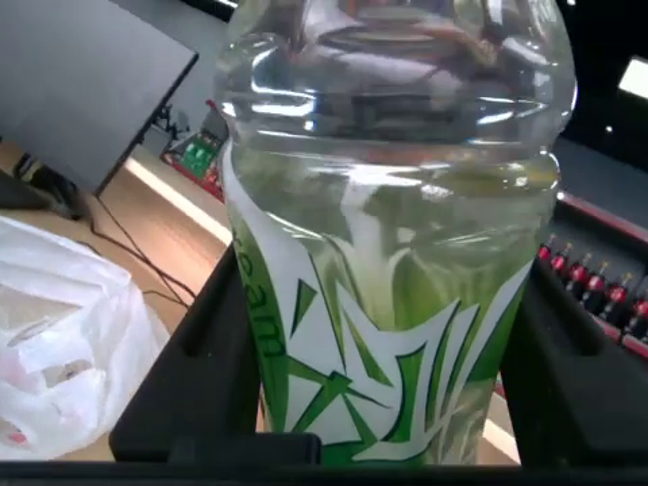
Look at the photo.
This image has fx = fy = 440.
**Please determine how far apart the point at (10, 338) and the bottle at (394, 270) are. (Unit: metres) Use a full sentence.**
The point at (10, 338) and the bottle at (394, 270) are 0.52 m apart.

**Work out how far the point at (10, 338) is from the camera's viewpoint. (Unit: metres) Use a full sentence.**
From the viewpoint of this photo, the point at (10, 338) is 0.46 m away.

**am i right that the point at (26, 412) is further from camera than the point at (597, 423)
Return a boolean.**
true

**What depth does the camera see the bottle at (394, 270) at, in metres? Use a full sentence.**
The photo places the bottle at (394, 270) at a depth of 0.07 m.

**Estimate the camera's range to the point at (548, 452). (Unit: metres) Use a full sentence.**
The distance from the camera to the point at (548, 452) is 0.08 m.

